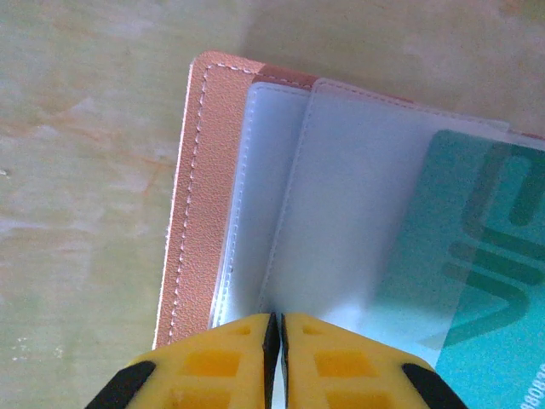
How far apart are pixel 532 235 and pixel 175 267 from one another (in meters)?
0.11

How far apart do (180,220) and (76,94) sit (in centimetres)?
3.8

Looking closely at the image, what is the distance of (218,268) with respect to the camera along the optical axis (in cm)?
8.8

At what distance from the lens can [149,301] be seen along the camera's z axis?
0.287 feet

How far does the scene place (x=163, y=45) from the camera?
83 mm

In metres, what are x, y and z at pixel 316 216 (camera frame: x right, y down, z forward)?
(0.012, 0.003, 0.095)

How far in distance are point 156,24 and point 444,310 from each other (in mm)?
119

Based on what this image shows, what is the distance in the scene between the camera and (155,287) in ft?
0.29

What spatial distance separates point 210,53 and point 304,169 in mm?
38

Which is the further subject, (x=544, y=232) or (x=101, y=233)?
(x=544, y=232)

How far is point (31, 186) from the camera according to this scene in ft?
0.25

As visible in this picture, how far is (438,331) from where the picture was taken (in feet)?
0.36

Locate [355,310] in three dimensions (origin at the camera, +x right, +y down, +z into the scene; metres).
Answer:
(0.026, 0.033, 0.103)

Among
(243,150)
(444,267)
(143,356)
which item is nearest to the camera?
(143,356)

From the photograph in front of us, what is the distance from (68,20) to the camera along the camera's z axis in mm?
76

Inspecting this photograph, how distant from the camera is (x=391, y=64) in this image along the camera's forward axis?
0.336 ft

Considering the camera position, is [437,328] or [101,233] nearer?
[101,233]

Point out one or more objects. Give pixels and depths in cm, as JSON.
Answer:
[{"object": "teal credit card", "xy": [482, 256], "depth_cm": 10.8}]
